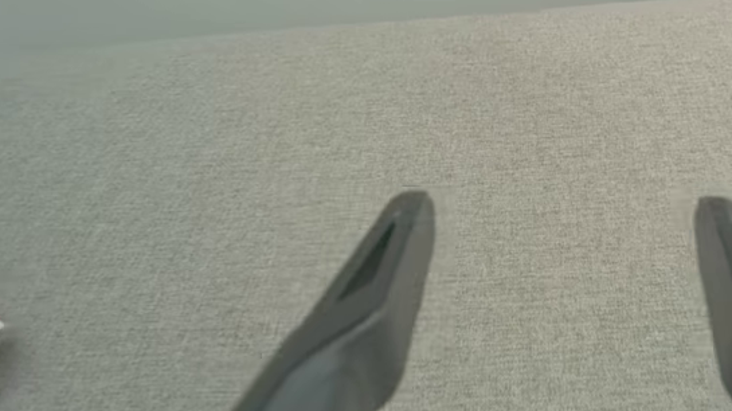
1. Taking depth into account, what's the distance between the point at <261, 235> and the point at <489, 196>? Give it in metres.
Estimated: 0.10 m.
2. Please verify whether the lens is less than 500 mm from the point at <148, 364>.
Yes.
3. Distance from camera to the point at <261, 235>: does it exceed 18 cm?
Yes.
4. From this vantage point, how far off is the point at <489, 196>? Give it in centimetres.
Roughly 28 cm.
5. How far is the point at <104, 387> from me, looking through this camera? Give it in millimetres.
267 mm.
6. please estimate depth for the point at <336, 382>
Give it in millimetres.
I'd estimate 81 mm.
